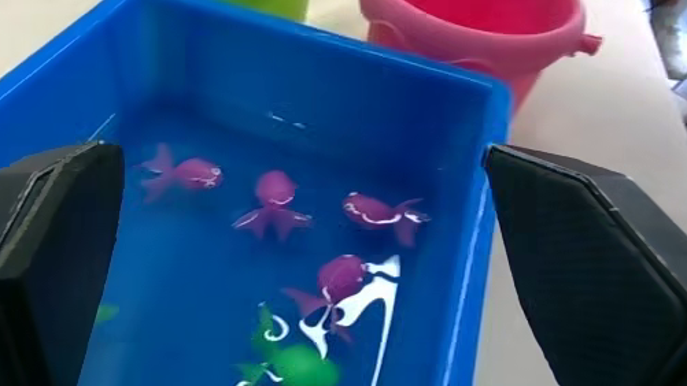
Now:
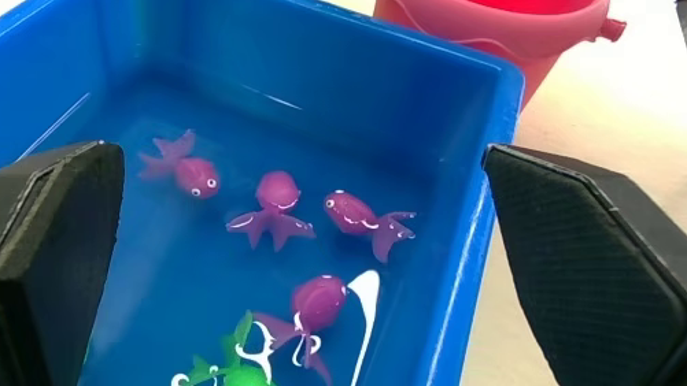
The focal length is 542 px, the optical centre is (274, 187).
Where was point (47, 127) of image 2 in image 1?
hidden
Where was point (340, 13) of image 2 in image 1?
[336, 39]
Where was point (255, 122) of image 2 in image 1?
[263, 144]
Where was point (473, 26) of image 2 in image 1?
[462, 47]
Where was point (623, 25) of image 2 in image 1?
[599, 40]
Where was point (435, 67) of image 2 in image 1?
[429, 86]
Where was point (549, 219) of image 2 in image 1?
on the gripper
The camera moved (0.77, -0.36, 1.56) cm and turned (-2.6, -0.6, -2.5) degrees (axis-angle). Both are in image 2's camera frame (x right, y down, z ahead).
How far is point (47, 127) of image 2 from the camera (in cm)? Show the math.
Match in image 1: hidden, so can't triangulate
Depth: about 24.2 cm
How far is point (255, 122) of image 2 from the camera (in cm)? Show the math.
Match in image 1: (263, 144)
Lens distortion: small
With the camera's turn undone = (263, 144) rotated by (2.6, 0.6, 2.5) degrees = (271, 119)
Disparity in x = 271 - 255 = 16 px
Pixels from centre = 271 - 274 = -3 px
Depth = (focal length * move right - pixels from centre * move ahead) / disparity = (542 * 0.77 - (-3) * 1.56) / 16 = (417.34 - (-4.68)) / 16 = 422.02 / 16 = 26.4 cm
